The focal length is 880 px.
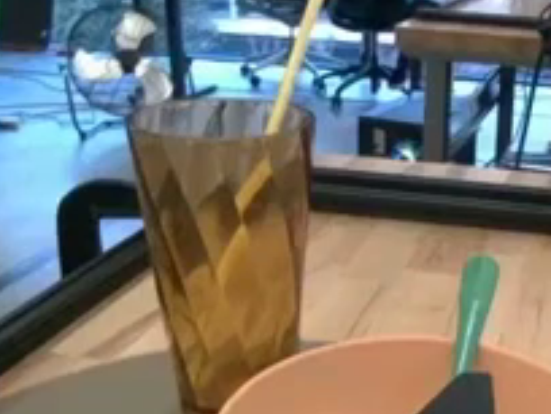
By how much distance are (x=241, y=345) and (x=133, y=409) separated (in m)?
0.083

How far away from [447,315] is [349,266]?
0.354ft

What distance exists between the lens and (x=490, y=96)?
2960 mm

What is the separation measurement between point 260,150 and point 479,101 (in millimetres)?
2467

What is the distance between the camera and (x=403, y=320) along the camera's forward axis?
57.6 cm

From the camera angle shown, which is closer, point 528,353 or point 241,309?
point 241,309

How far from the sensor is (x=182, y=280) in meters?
0.434

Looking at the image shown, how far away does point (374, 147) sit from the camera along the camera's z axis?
8.870 ft

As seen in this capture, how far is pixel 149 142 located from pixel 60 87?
4425mm

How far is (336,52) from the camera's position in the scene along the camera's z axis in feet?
13.929

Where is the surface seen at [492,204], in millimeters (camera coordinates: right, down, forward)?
(190, -3, 750)

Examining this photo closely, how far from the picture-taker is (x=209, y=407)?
1.513 feet

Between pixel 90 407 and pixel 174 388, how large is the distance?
0.044 m

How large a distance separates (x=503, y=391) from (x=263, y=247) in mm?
134

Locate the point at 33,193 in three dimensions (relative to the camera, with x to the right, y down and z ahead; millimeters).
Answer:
(-868, -42, 3542)

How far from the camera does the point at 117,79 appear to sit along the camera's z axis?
14.140 ft

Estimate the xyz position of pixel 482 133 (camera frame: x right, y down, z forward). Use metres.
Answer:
(0.741, -0.265, 3.095)

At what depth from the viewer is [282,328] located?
0.454 m

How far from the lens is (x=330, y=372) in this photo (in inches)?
15.01
